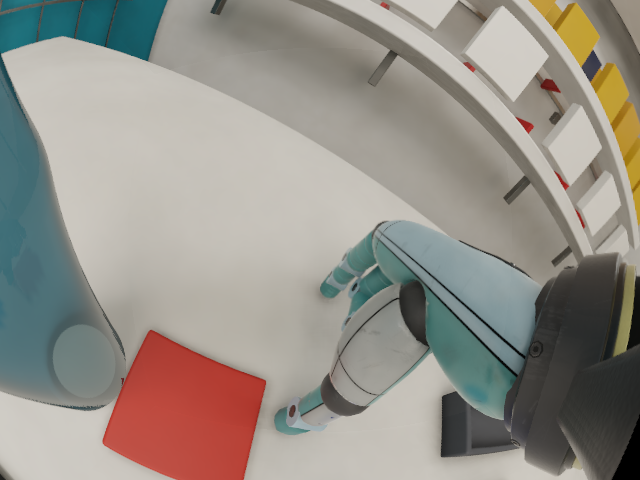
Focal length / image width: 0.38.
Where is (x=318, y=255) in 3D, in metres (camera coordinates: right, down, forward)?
(-0.002, 0.017, 0.268)

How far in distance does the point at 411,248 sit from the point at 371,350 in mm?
45

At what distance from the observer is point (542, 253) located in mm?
1302

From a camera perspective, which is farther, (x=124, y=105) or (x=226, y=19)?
(x=226, y=19)

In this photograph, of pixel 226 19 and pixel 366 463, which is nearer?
pixel 366 463

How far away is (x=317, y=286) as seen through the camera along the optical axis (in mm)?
239

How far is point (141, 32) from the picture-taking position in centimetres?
80.8

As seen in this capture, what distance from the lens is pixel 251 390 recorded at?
13.9 cm

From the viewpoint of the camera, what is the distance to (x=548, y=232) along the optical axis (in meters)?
1.196

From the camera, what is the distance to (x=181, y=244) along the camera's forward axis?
18.9 cm

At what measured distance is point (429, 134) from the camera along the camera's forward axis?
3.597 feet

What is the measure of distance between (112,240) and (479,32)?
85.3cm

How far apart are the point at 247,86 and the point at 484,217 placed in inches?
62.98

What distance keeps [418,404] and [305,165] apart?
372 mm

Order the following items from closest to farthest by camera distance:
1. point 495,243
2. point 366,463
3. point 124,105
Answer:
1. point 366,463
2. point 124,105
3. point 495,243

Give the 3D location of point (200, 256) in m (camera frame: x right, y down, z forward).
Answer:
(-0.102, 0.014, 0.192)

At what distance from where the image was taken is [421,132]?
43.37 inches

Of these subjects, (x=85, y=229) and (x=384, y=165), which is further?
(x=384, y=165)

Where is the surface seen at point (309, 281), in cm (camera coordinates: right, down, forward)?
(-1.0, 4.1, 23.8)

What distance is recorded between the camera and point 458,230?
1.389 metres

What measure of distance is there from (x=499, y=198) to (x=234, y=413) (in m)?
1.599

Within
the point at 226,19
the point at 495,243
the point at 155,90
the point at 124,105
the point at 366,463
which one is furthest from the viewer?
the point at 495,243

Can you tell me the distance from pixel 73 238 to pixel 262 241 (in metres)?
0.184
